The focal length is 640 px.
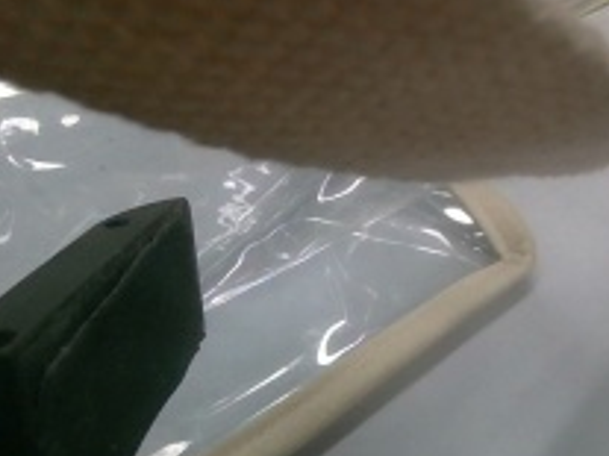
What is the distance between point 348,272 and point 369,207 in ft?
0.069

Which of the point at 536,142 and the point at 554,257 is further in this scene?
the point at 554,257

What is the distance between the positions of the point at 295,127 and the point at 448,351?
12.4 cm

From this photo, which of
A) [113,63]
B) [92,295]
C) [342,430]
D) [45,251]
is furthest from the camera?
[45,251]

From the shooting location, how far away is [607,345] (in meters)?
0.161

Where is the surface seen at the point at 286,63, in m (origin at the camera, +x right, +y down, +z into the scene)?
(-0.001, -0.010, 0.040)

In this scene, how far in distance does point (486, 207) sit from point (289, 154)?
14.6cm

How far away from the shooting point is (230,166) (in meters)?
0.185

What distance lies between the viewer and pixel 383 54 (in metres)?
0.039

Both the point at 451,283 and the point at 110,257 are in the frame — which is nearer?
the point at 110,257

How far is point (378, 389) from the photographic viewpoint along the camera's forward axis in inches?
5.92

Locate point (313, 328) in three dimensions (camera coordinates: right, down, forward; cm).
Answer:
(0.3, 2.4, 15.9)

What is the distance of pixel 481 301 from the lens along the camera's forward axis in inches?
6.19

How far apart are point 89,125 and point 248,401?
9.8cm

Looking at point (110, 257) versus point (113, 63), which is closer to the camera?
point (113, 63)

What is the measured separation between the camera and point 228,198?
179 mm

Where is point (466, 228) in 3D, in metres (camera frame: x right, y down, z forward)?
(0.046, 0.000, 0.176)

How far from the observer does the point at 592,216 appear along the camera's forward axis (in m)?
0.187

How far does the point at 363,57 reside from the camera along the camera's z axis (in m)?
0.039

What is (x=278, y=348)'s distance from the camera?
15.6cm

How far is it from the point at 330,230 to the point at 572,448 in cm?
8.1

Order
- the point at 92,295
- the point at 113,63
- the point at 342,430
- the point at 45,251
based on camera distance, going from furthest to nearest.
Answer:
the point at 45,251 > the point at 342,430 > the point at 92,295 > the point at 113,63
